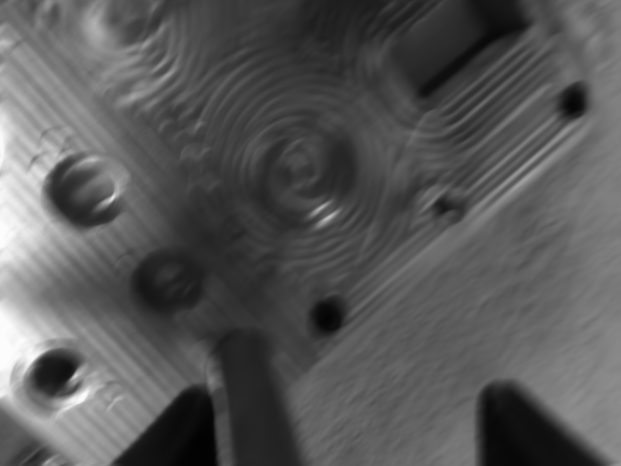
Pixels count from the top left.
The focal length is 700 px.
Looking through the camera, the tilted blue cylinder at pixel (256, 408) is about 16 cm away.
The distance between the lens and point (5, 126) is 17 cm.
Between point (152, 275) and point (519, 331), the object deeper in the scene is point (519, 331).
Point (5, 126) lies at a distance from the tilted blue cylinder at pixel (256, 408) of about 9 cm.
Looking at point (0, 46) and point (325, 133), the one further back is point (325, 133).
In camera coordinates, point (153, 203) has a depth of 18 cm.
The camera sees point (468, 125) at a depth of 20 cm.
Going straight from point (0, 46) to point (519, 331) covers 21 cm.
